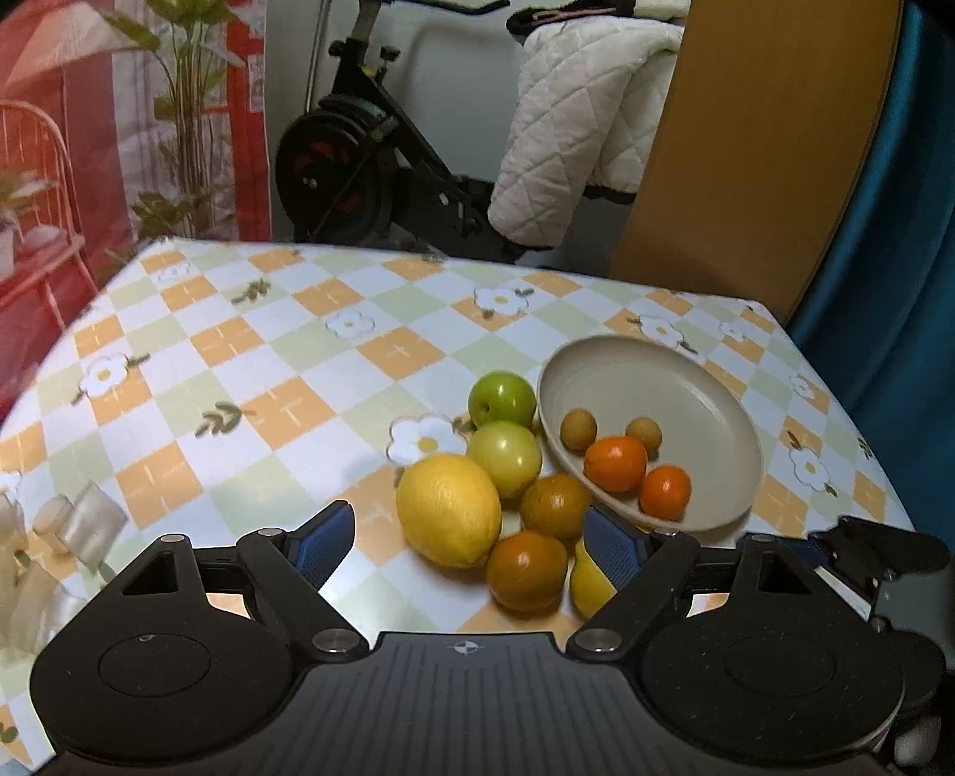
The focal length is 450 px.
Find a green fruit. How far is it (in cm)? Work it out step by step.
Location: (502, 394)
Endpoints: (468, 398), (535, 400)
Size in pixels = √((535 − 468)² + (400 − 398)²) = 67 px
Real size ≈ 4.6 cm
Depth = focal length × real size / size in pixels = 450 × 4.6 / 67 = 30.9 cm
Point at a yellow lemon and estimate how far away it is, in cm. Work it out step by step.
Location: (446, 499)
Endpoints: (448, 453), (448, 566)
Size in pixels = 566 − 453 = 113 px
Real size ≈ 6.0 cm
Depth = focal length × real size / size in pixels = 450 × 6.0 / 113 = 23.9 cm
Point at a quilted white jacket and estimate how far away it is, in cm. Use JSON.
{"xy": [595, 79], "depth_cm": 59.5}
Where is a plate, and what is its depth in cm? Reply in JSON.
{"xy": [621, 378], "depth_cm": 37.3}
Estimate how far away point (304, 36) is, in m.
1.035
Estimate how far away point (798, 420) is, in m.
0.389
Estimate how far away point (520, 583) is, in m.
0.215
